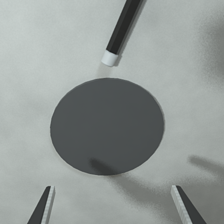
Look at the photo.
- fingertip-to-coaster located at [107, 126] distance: 0.056 m
